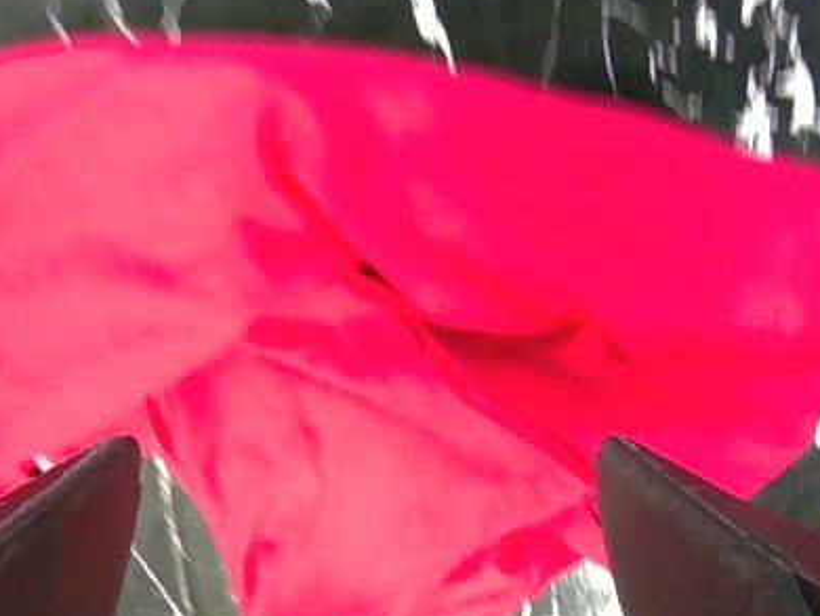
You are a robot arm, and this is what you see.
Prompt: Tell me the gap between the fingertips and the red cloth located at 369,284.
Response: 13.3 cm

